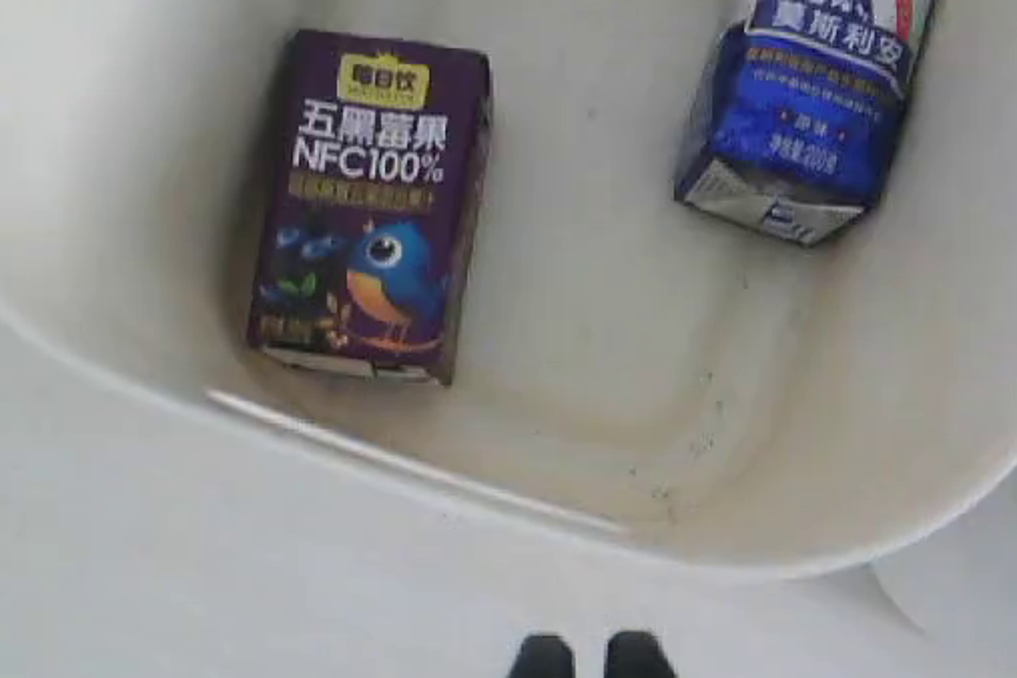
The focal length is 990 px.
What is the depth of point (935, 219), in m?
0.208
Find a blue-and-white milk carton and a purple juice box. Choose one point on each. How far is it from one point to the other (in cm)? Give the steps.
Blue-and-white milk carton: at (805, 111), depth ≈ 24.0 cm
Purple juice box: at (370, 207), depth ≈ 24.1 cm
Offset in the image plane ≈ 10.8 cm
Depth offset = 24.1 - 24.0 = 0.1 cm
Distance = √(offset in the image plane² + depth offset²) = √(10.8² + 0.1²) = 10.8 cm
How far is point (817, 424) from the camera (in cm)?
23.3
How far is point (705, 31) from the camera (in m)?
0.289
